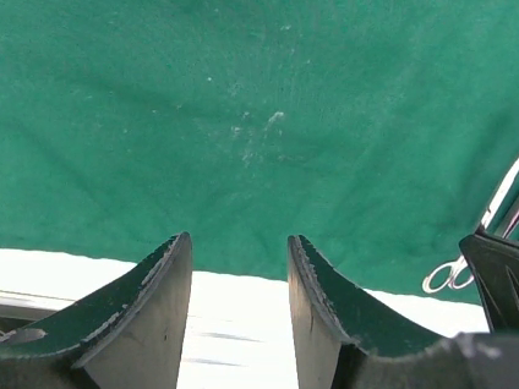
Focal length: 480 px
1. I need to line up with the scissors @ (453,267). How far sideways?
16.8 centimeters right
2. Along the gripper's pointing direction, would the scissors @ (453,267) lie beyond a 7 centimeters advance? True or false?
True
